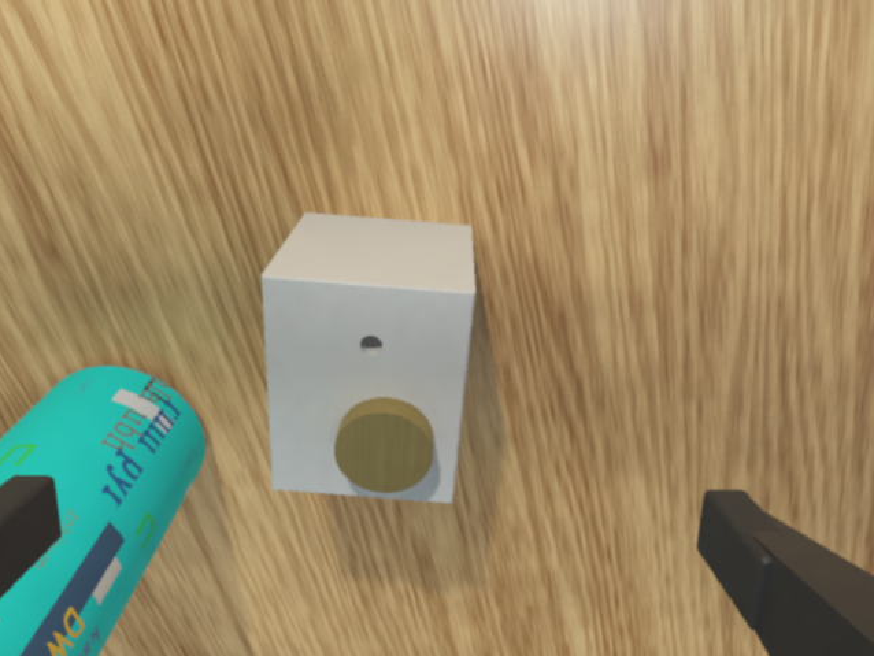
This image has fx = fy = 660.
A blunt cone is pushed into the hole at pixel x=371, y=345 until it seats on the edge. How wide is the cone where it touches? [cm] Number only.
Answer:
0.5
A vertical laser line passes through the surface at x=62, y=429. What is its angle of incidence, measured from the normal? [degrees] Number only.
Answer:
90
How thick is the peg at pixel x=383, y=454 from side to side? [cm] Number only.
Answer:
2.4
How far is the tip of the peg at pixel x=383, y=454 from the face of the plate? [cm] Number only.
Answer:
0.7
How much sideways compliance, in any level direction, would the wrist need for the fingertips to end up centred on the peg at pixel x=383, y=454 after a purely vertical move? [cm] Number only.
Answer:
3.0
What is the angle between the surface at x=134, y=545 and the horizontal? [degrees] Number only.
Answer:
90
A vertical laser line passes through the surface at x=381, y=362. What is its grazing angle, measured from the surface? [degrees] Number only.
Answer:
89
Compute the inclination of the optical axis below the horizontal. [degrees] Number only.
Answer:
63
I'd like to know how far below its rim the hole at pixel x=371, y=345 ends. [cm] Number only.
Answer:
0.5
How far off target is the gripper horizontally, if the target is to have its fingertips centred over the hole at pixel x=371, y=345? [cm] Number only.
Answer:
0.9
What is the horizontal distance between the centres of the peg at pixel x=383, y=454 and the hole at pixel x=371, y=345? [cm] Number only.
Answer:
2.6
